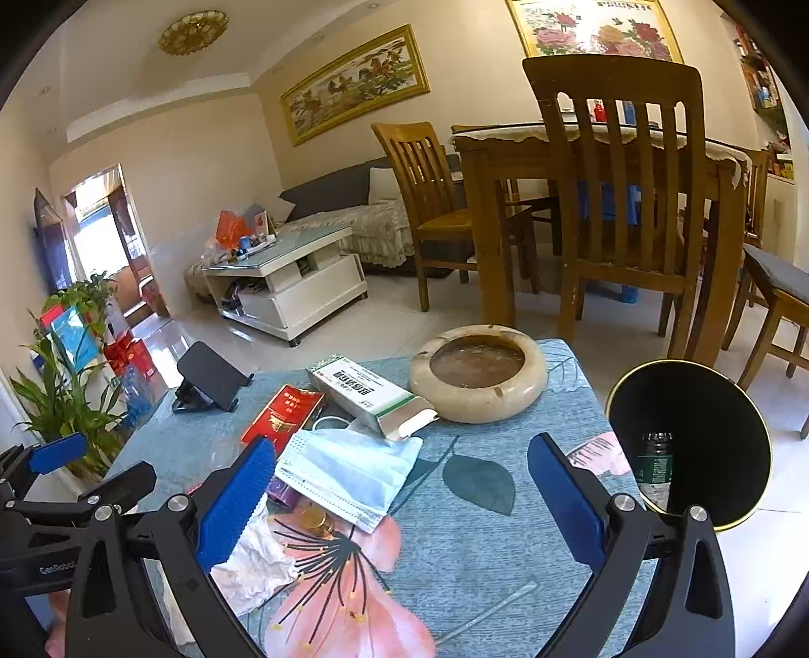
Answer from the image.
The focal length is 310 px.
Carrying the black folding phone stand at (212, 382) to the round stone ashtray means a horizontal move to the right in the frame.
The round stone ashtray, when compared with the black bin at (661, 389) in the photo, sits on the left.
